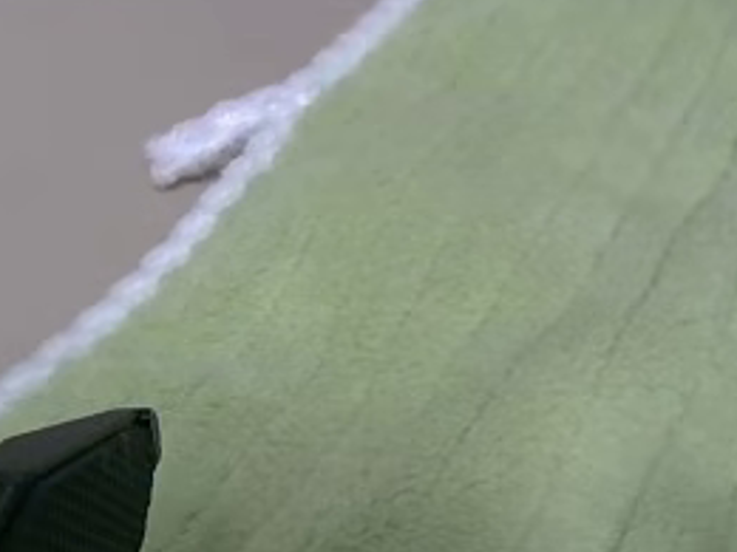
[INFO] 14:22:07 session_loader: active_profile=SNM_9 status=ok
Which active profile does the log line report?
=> SNM_9
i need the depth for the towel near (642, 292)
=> 8.3 inches or so.
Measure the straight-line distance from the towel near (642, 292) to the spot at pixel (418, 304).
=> About 1.7 inches apart.
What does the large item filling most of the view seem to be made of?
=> It seems to be made of soft, slightly fuzzy fabric.
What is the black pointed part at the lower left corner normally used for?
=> It looks like a gripper finger, which is normally used for grasping and holding things.
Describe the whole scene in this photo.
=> A pale green cloth with a white corded edge lies across a plain greyish surface. A small white loop or tab sticks out from the edge near the upper left, and the dark tip of a gripper shows in the bottom left corner.
